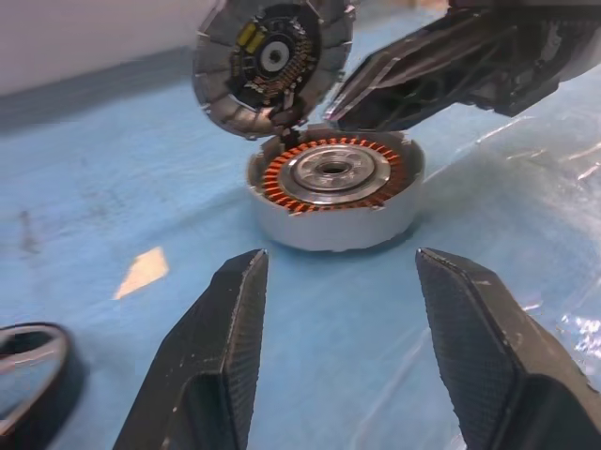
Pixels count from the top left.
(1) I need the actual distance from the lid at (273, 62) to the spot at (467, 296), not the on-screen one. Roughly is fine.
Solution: Approx. 16 cm.
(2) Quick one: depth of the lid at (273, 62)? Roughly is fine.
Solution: Approx. 19 cm.
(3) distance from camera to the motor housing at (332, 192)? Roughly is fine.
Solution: Approx. 18 cm.
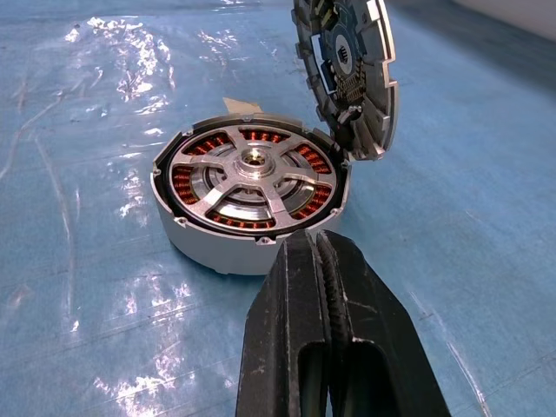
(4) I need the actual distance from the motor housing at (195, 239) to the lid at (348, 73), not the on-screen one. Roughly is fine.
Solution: Approx. 10 cm.
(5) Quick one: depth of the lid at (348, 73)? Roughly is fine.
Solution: Approx. 15 cm.
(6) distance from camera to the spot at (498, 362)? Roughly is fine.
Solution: Approx. 14 cm.
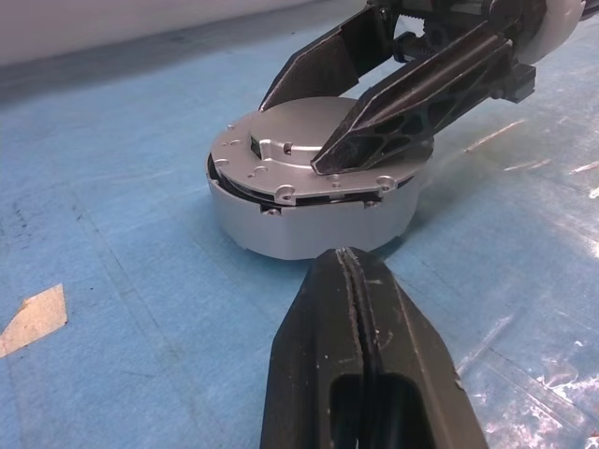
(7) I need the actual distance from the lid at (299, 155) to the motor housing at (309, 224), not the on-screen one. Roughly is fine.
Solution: Approx. 3 cm.
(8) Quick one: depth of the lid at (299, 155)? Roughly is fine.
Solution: Approx. 13 cm.
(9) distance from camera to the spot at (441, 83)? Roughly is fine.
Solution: Approx. 12 cm.
